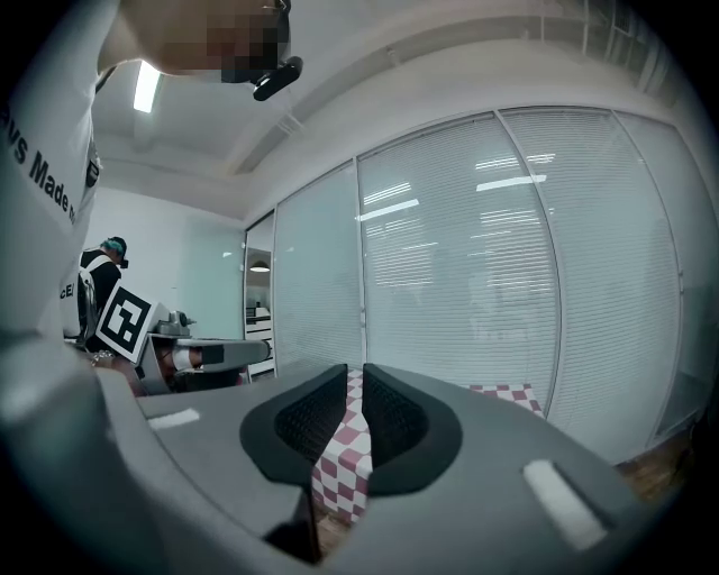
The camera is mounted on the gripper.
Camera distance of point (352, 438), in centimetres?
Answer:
48.5
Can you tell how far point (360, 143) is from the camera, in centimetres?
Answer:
128.0
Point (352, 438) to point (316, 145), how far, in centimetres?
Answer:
244.4
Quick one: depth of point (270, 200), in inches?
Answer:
77.5
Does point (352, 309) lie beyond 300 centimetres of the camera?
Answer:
No.
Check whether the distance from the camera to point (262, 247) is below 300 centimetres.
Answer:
Yes.
